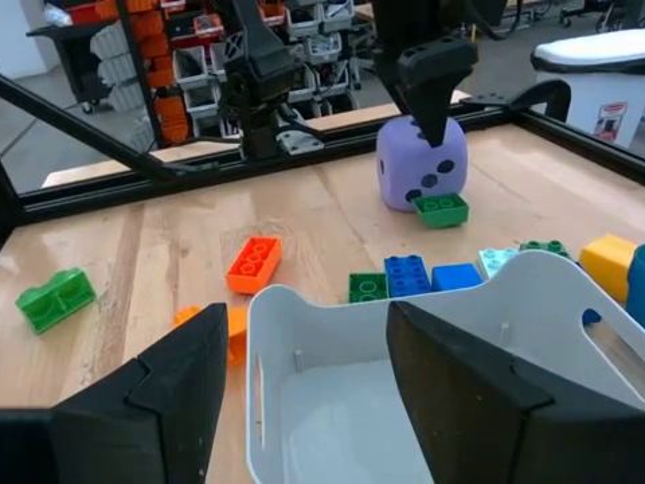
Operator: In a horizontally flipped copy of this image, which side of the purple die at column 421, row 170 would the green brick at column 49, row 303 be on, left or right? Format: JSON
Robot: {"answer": "right"}
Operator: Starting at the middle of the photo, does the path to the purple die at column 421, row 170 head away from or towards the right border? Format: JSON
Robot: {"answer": "towards"}
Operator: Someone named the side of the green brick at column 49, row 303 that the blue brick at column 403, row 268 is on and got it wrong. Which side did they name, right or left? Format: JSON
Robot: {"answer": "left"}
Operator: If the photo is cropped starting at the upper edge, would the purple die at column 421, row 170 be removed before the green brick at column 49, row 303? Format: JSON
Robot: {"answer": "yes"}
